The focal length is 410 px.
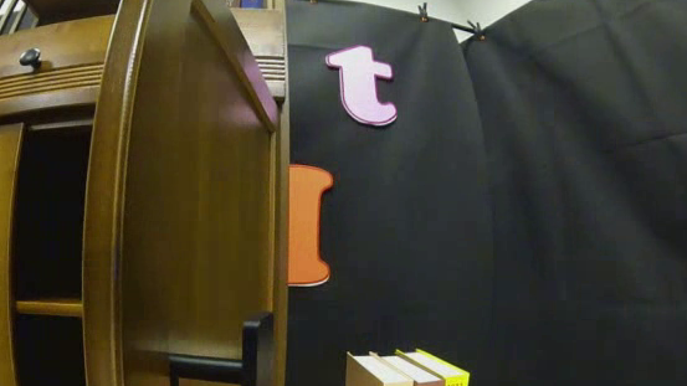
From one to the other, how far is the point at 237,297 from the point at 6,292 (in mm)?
256

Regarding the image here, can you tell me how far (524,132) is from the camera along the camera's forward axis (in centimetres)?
108.6

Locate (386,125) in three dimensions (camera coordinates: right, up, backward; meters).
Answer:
(0.125, 0.212, -1.089)

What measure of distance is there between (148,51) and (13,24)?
2.979ft

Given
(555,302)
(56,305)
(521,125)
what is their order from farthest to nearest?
(521,125) > (555,302) > (56,305)

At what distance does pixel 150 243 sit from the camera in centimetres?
14.9

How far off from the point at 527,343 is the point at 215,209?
0.999m

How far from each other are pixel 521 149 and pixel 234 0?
2.819 ft

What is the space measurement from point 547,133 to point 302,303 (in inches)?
33.51

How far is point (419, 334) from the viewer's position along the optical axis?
0.975 metres

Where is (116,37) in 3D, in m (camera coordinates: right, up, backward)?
(-0.091, 0.084, -0.143)

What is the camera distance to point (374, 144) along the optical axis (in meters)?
1.065

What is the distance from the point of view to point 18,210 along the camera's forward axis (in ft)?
1.025

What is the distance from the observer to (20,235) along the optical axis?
318mm

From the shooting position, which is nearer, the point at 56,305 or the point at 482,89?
the point at 56,305

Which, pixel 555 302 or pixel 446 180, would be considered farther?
pixel 446 180

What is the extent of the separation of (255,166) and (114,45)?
0.639 feet

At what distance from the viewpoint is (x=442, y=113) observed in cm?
116.2

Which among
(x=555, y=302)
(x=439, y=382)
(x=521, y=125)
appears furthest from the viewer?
(x=521, y=125)

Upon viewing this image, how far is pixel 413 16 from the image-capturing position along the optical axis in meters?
1.264

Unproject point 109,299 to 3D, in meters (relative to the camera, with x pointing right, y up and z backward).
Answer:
(-0.084, -0.042, -0.120)

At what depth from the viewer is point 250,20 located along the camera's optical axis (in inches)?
16.58
